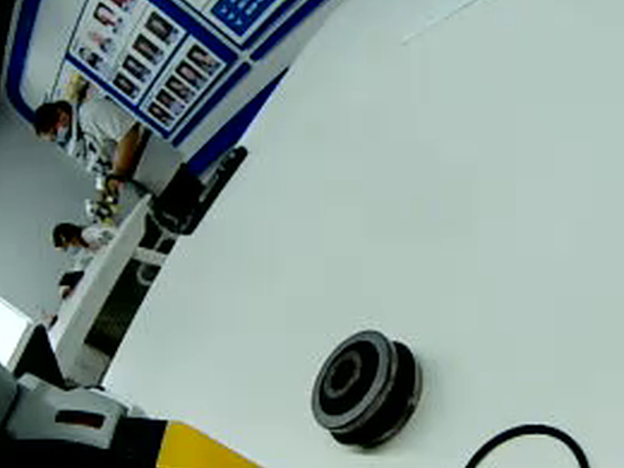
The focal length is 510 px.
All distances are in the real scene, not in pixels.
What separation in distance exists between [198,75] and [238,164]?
2739mm

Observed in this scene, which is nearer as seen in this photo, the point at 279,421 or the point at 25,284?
the point at 279,421

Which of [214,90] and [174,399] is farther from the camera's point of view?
[214,90]

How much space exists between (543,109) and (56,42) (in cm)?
408.0

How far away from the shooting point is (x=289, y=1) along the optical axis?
2506 millimetres

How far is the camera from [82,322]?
77.37 inches

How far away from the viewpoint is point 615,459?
10.1 cm

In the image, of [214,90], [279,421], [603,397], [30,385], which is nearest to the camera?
[603,397]

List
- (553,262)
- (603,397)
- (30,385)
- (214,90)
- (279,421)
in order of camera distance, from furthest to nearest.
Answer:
(214,90) → (279,421) → (30,385) → (553,262) → (603,397)

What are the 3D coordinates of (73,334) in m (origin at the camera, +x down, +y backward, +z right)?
(0.400, -1.938, -1.013)

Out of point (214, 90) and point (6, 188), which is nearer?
point (214, 90)

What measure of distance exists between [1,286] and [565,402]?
191.75 inches

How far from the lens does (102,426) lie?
177mm

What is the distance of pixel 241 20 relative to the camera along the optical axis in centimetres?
271.9

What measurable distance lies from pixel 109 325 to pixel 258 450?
2540 mm

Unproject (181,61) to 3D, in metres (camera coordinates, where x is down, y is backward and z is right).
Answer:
(-1.141, -3.148, -0.878)

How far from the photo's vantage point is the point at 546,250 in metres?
0.169

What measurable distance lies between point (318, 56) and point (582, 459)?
81.6cm

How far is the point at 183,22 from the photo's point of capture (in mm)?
2861

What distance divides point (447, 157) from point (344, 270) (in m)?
0.085

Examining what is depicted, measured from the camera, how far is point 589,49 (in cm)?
22.6

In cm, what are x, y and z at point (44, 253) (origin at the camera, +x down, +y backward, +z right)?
(13.4, -424.7, -249.1)

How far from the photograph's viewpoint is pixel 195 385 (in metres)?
0.348
